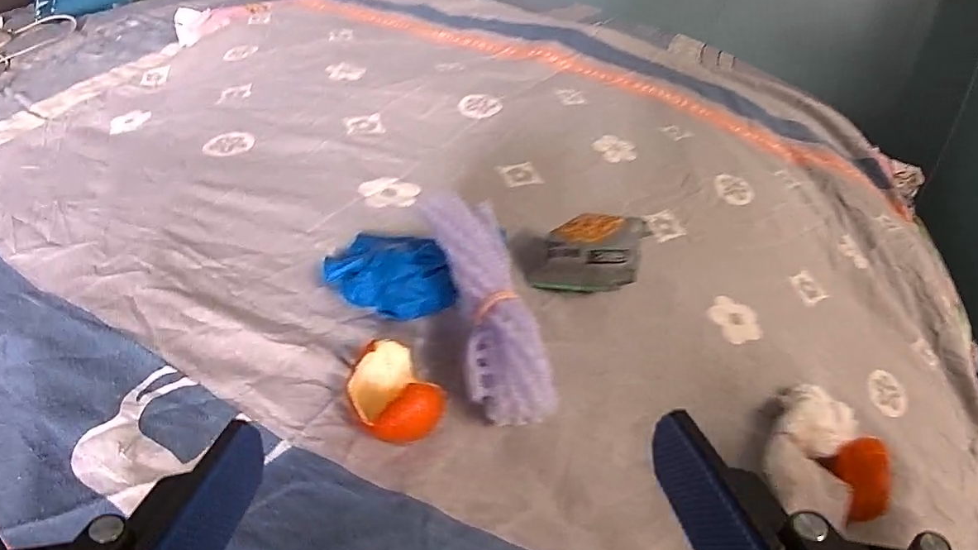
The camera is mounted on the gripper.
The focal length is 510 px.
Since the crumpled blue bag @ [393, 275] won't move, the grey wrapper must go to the left in the image to meet it.
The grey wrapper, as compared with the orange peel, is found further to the right in the image.
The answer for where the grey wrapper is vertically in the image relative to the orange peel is up.
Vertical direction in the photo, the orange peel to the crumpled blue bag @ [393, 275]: up.
